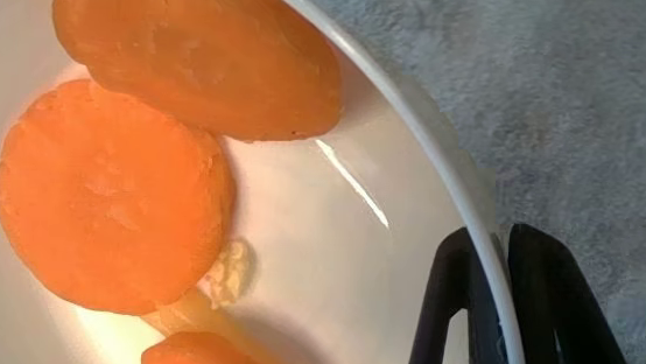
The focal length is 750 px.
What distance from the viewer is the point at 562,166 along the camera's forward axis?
28.55 inches

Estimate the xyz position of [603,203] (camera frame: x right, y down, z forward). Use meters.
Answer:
(0.278, 0.020, 0.715)

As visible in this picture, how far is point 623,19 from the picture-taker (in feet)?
2.267

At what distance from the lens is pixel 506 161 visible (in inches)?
29.11

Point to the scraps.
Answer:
[114,195]

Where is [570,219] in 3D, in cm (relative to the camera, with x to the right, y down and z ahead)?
(24.4, 3.6, 71.3)

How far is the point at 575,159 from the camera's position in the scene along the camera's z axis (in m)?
0.720

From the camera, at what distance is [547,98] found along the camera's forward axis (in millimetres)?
723

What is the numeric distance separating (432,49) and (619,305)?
1.044 feet

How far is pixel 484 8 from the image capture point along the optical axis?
2.418ft

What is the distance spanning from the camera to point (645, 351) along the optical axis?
0.709 meters

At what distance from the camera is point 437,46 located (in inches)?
29.80
